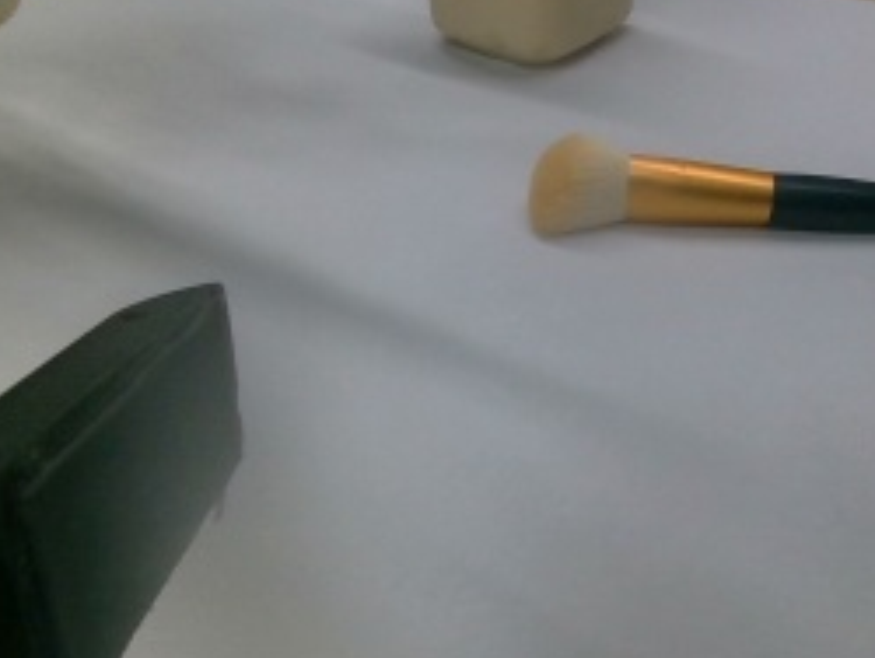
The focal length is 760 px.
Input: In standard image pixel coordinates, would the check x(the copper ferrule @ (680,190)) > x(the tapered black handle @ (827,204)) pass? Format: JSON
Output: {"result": "no"}
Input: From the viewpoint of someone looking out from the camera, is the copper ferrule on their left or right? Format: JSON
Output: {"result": "right"}
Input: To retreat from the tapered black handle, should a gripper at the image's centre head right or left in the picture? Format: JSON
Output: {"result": "left"}
